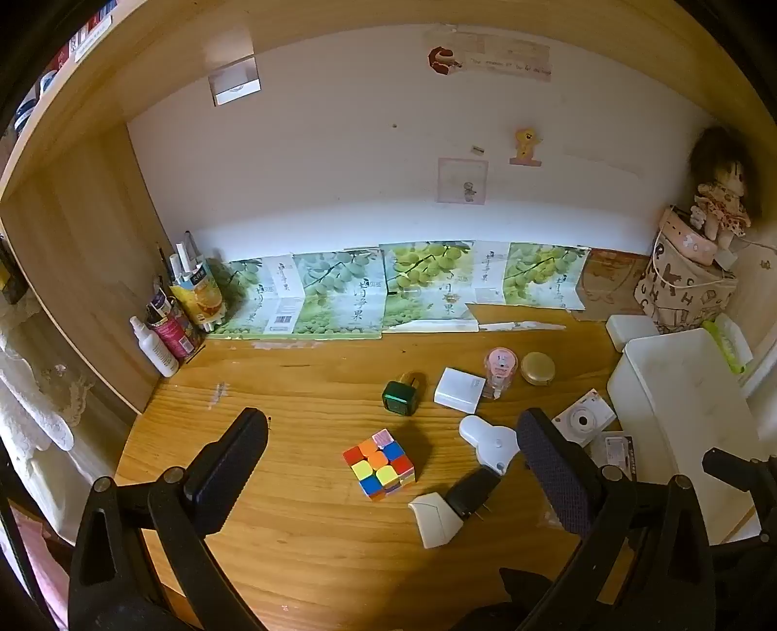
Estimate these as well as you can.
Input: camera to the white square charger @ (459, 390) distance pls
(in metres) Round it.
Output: roughly 0.35 metres
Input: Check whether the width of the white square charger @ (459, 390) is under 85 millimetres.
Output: yes
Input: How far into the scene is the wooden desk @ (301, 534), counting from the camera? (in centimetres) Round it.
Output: roughly 26 centimetres
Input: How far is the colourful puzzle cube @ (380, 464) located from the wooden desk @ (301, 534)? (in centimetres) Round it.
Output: roughly 13 centimetres
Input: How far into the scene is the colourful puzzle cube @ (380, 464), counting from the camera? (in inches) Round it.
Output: roughly 11 inches
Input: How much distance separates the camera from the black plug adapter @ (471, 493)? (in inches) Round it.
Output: roughly 10 inches
